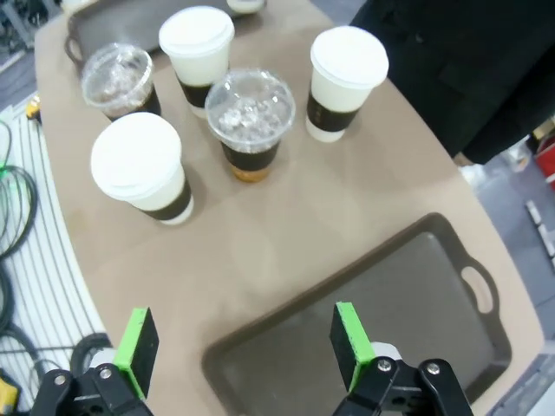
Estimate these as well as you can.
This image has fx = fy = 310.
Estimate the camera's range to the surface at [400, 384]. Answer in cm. 9.1 cm or so.
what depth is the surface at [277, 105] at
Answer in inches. Looks like 11.3 in.
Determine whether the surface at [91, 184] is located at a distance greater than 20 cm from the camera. yes
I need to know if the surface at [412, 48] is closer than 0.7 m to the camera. yes
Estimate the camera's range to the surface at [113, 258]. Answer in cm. 39.3 cm from the camera.
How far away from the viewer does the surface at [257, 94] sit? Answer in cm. Maybe 27.9 cm.
